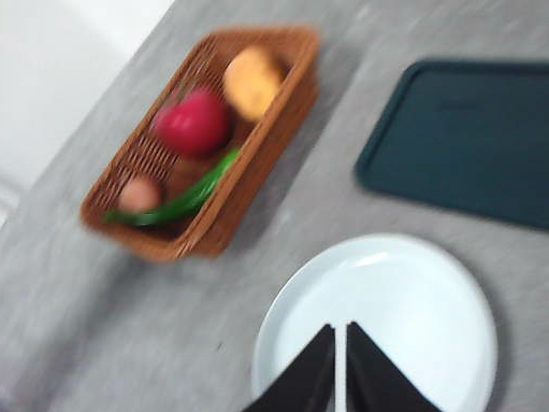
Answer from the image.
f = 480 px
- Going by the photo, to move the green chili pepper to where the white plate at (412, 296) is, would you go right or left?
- right
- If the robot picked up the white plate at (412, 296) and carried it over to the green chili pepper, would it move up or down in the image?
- up
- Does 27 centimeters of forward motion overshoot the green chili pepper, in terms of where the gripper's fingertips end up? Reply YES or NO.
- NO
